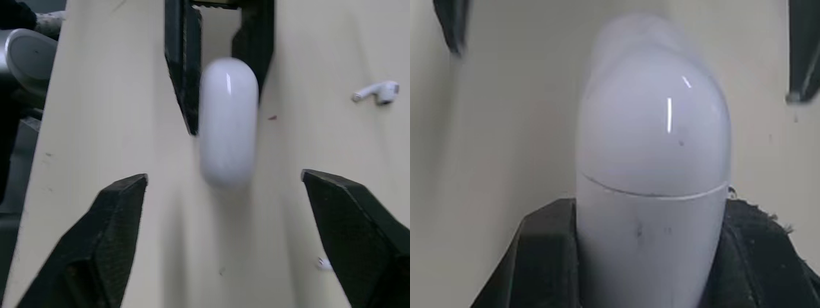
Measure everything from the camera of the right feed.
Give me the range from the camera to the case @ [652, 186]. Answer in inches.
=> 2.7 in
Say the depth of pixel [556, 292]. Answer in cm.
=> 6.5 cm
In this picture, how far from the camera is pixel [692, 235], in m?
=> 0.072 m
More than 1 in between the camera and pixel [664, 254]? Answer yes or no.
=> Yes
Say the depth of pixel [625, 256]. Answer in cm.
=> 7.2 cm
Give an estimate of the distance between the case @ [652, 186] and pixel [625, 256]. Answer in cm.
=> 1.0 cm
